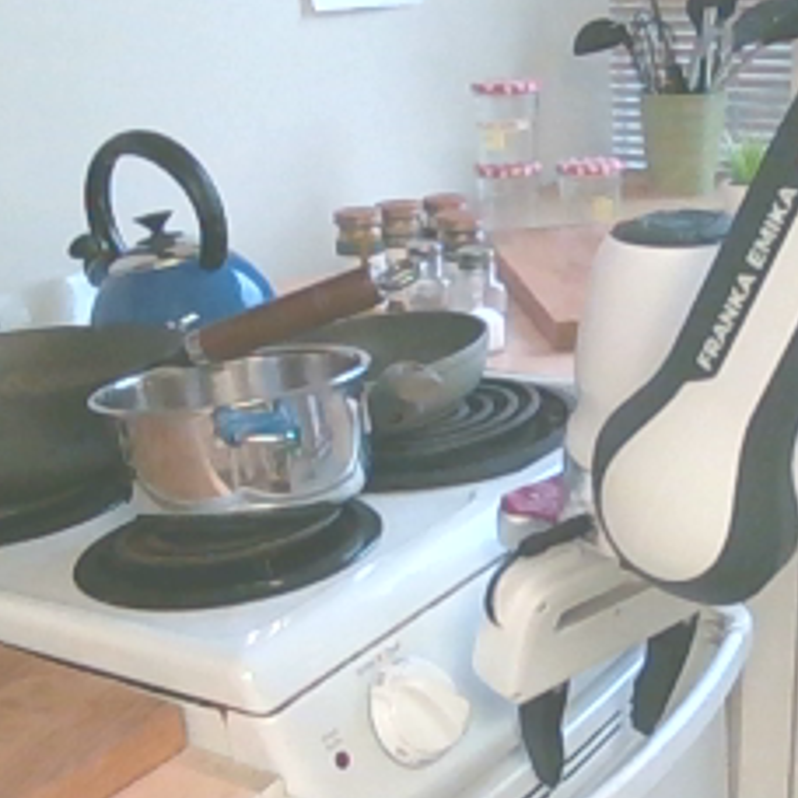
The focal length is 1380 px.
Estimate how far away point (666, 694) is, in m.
0.877
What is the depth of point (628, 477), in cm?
60.7
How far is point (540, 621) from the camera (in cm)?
73.5
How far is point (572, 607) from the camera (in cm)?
75.4
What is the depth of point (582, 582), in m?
0.744
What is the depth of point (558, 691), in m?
0.791
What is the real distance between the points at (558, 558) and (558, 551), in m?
0.004
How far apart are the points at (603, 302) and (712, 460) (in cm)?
14.1
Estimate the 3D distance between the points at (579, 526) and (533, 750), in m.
0.164
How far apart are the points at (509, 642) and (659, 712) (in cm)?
18.3
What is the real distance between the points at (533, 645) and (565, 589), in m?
0.035
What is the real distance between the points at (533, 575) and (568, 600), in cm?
2.7
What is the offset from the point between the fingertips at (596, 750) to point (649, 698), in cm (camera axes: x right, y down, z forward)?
3.4, -3.2, 0.8
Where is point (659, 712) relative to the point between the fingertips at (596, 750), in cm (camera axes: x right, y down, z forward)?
4.1, -2.3, 0.8
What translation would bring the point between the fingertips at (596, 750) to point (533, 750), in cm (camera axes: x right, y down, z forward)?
-4.0, -0.6, -3.9
